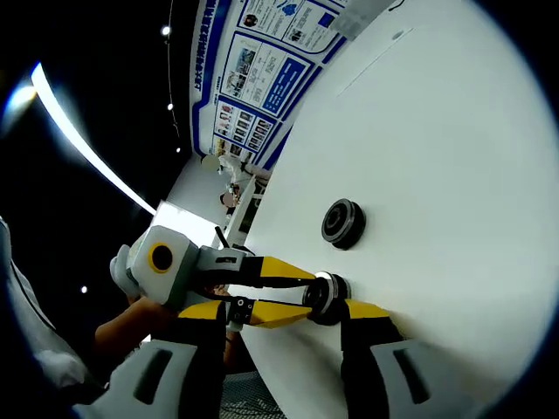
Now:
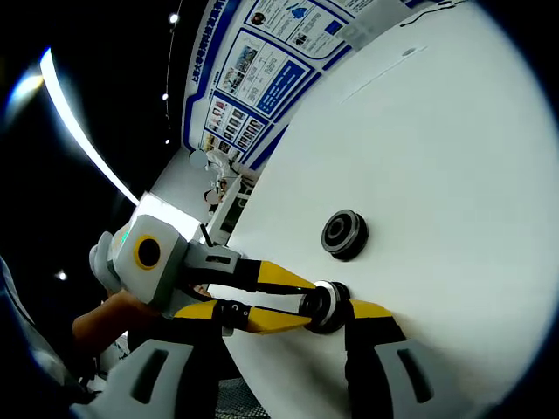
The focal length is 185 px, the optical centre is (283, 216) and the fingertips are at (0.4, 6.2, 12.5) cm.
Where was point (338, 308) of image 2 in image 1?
[335, 301]
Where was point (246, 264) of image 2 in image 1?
[250, 261]
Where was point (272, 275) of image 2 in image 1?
[274, 269]
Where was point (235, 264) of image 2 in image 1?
[240, 262]
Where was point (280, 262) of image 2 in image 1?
[281, 256]
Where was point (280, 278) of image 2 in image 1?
[281, 271]
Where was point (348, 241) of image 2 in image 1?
[345, 229]
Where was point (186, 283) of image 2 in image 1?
[201, 285]
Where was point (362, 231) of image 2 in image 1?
[357, 219]
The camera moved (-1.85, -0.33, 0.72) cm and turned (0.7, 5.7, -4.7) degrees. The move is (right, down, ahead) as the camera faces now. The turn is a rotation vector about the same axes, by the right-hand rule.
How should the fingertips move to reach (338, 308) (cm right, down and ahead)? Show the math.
In image 1: (335, 301)
Lens distortion: too large to triangulate
Estimated depth ~ 11.7 cm
Right of the camera ~ 4.0 cm
Down from the camera ~ 6.6 cm
Offset = (right, down, depth) - fingertips = (4.0, 6.6, 11.7) - (0.4, 6.2, 12.5) = (3.6, 0.4, -0.8) cm
Between the fingers? maybe
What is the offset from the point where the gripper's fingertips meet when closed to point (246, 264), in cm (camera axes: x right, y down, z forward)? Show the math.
In image 1: (250, 261)
Lens distortion: small
Corrected for the turn = (250, 261) rotated by (-0.7, -5.7, 4.7) degrees = (227, 261)
Parallax in x = 227 - 246 = -19 px
Pixels from centre = 227 - 283 = -56 px
Depth = (focal length * move right - pixels from centre * move ahead) / parallax = (185 * (-1.85) - (-56) * 0.72) / (-19) = (-342.25 - (-40.32)) / (-19) = -301.93 / (-19) = 15.9 cm
Right of the camera ~ -3.2 cm
Down from the camera ~ 4.3 cm
Offset = (right, down, depth) - fingertips = (-3.2, 4.3, 15.9) - (0.4, 6.2, 12.5) = (-3.6, -1.9, 3.4) cm
Between the fingers? no
